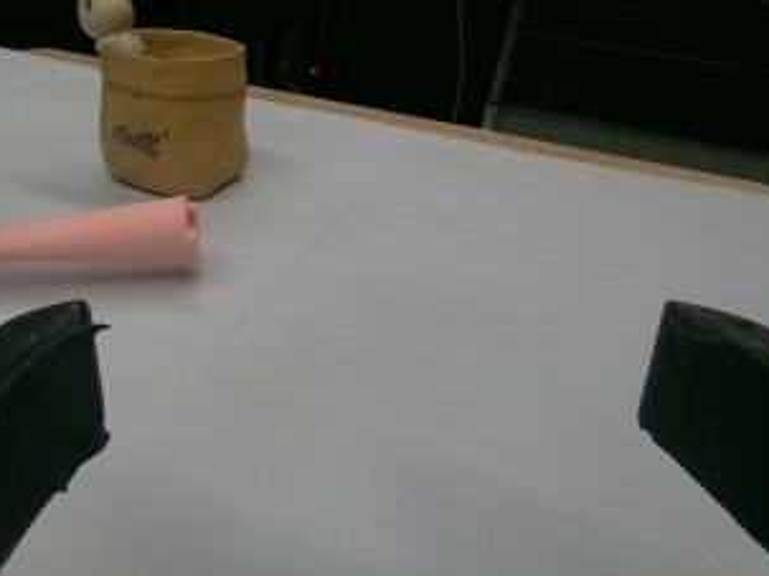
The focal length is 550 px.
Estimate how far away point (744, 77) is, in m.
1.350
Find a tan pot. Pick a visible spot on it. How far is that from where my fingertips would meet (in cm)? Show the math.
Where the fingertips would meet: pixel (367, 336), depth ≈ 11.2 cm
Tan pot: pixel (173, 95), depth ≈ 27.8 cm
Forward = object depth − fingertip depth = 27.8 − 11.2 = 16.6 cm
Right of the fingertips ≈ -8.5 cm
Down from the fingertips ≈ -11.2 cm
Total distance = √(forward² + right² + down²) = √(16.6² + (-8.5)² + (-11.2)²) = 21.8 cm
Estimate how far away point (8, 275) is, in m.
0.244
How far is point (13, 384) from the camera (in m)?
0.066
